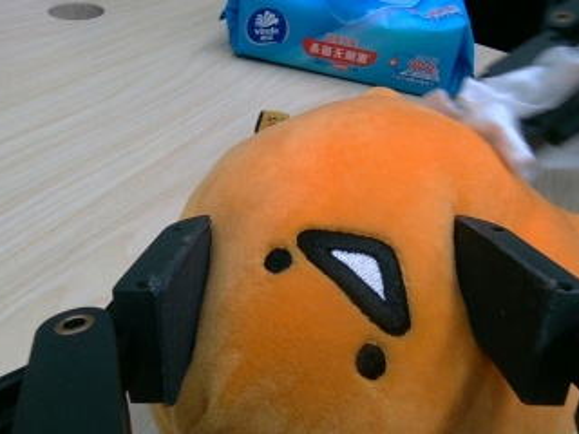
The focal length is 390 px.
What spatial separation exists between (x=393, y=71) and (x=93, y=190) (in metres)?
0.24

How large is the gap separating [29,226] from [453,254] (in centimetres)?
19.3

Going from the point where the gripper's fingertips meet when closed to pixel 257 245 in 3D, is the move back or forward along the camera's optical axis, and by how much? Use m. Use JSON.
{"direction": "back", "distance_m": 0.030}

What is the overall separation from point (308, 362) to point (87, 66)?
1.053ft

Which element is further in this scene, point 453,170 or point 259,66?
point 259,66

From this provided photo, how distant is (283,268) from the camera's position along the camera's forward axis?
81mm

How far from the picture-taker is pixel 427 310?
80 millimetres

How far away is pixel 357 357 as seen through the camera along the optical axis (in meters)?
0.07

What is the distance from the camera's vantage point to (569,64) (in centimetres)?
12.3

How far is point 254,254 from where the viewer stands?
0.08 metres

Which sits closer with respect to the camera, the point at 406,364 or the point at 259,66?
the point at 406,364

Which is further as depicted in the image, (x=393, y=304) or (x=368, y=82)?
(x=368, y=82)

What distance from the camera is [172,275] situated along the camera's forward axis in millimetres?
71

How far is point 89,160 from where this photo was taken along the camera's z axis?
9.08 inches

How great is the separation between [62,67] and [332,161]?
30.2 cm

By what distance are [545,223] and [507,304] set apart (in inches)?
1.48

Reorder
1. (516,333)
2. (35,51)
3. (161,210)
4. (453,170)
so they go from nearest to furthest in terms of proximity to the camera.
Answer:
(516,333) → (453,170) → (161,210) → (35,51)

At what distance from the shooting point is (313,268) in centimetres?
8.1

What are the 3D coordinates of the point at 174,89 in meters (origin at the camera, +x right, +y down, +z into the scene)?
(-0.087, -0.096, 0.298)

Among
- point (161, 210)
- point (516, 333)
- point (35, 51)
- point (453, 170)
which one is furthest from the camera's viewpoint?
point (35, 51)

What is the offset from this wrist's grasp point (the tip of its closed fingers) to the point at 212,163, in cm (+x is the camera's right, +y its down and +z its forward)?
(-5.8, -4.0, 12.7)

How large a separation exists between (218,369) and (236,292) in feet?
0.05

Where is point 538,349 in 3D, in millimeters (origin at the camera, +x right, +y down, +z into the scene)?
(43, 23, 66)

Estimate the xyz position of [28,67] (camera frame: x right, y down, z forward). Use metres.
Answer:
(-0.198, -0.113, 0.299)

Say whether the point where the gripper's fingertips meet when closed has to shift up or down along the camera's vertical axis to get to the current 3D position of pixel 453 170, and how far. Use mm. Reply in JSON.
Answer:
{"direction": "up", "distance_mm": 19}

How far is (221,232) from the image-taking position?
0.09 meters

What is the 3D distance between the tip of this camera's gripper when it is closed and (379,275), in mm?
33
